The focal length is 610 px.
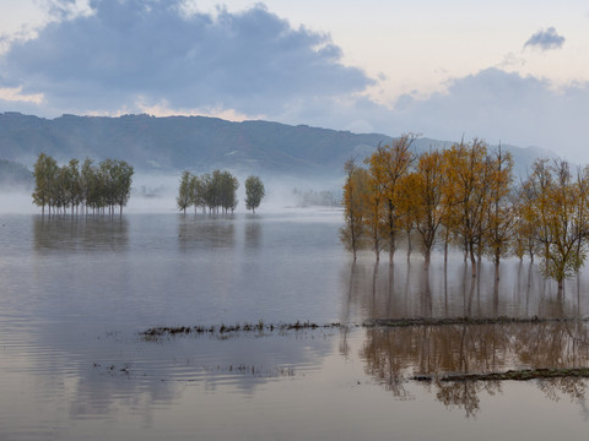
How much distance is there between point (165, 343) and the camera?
30.0 m

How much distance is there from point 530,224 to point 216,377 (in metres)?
42.4

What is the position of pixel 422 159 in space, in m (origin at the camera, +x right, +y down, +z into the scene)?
(14.34, -6.79, 67.53)

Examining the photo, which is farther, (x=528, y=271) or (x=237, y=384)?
(x=528, y=271)

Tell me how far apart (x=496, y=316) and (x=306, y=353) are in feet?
55.4

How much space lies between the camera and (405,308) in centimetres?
4312

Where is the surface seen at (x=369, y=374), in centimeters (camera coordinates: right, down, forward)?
(302, 614, 2418)

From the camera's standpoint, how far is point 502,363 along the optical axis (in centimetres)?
2605

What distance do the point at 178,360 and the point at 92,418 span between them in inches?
300

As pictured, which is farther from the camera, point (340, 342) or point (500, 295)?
point (500, 295)

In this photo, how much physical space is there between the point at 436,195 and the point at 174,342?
148 ft

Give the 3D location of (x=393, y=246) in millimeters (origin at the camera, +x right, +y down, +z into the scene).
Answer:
(12392, 3303, 75844)

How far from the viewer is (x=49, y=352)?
28025 mm

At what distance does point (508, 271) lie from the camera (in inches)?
2888

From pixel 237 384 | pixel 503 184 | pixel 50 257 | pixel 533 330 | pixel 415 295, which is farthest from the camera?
pixel 50 257

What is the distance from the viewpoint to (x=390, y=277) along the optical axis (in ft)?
207

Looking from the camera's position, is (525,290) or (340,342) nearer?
(340,342)

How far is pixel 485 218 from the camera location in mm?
65274

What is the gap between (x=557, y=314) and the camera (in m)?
41.4

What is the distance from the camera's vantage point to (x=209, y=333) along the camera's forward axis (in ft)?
108

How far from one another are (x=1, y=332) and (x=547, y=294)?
4248cm

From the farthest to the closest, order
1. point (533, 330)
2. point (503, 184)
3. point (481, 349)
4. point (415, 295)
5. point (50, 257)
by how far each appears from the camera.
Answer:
point (50, 257) → point (503, 184) → point (415, 295) → point (533, 330) → point (481, 349)

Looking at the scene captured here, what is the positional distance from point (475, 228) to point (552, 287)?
38.1ft
